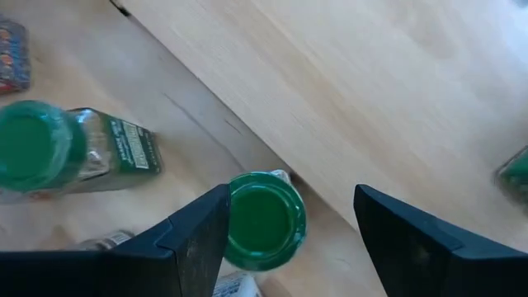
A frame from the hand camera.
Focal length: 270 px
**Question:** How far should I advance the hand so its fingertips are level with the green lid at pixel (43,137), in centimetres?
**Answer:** 2.5 centimetres

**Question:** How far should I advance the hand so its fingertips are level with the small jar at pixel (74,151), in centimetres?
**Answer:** 2.6 centimetres

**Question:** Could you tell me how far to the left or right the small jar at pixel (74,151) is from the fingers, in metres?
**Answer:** Left: 0.105 metres

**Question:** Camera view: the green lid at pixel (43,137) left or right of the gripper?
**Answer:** Left

